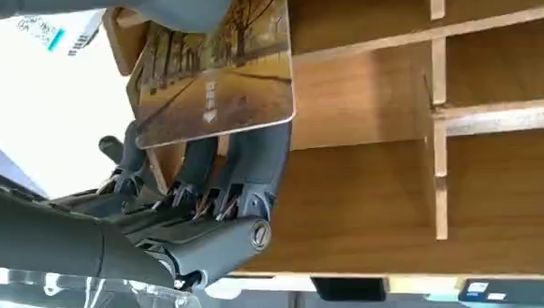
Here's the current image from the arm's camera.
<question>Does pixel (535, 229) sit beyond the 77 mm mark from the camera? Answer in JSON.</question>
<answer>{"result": true}</answer>
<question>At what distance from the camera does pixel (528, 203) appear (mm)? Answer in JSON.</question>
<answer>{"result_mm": 157}</answer>
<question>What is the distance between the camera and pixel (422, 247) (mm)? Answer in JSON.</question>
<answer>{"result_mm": 156}</answer>
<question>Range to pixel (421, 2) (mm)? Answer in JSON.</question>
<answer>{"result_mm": 126}</answer>
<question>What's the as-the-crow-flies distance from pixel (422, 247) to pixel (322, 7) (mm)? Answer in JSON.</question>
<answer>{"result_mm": 94}</answer>
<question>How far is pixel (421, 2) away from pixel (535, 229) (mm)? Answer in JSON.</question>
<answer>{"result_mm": 88}</answer>
